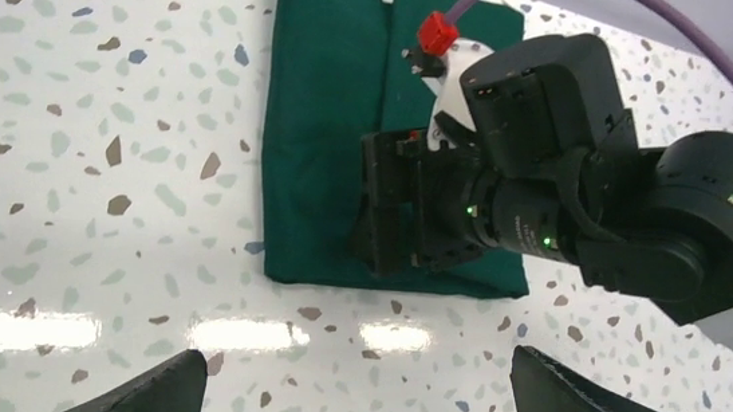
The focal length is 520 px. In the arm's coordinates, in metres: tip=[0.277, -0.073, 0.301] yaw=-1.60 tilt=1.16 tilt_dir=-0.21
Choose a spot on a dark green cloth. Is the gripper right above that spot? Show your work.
Dark green cloth: at (342, 82)
Where the gripper would land: (226, 392)
Error right in the picture ≈ 0.080 m
Error up in the picture ≈ 0.287 m
Picture right, in the arm's axes = (cos(yaw), sin(yaw)) = (cos(-1.60), sin(-1.60)) = (-0.029, -1.000)
Picture up, in the arm's axes = (-sin(yaw), cos(yaw)) = (1.000, -0.029)
Move = error right × picture right + error up × picture up = 0.080 × (-0.029, -1.000) + 0.287 × (1.000, -0.029) = (0.285, -0.088) m
Target = tip + move = (0.277, -0.073) + (0.285, -0.088) = (0.562, -0.161) m
Distance to move = √(0.285² + (-0.088)²) = 0.298 m
Lined up (within 0.02 m)? 0.298 ≥ 0.02, so no
